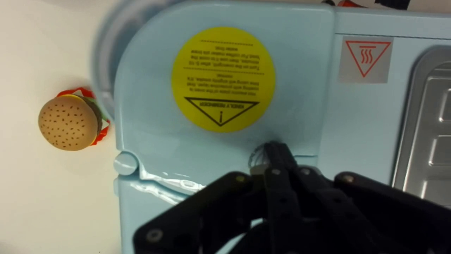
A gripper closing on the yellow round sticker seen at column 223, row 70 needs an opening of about 0.064 meters.
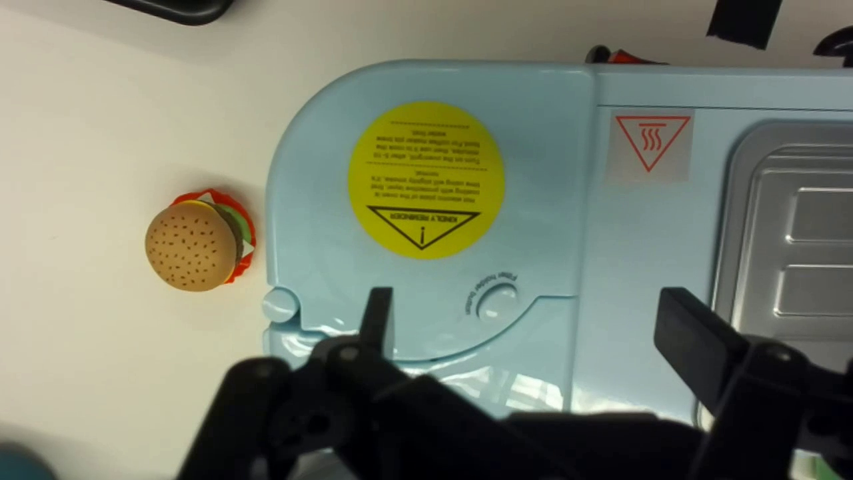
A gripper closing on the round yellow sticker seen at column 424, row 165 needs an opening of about 0.065 meters.
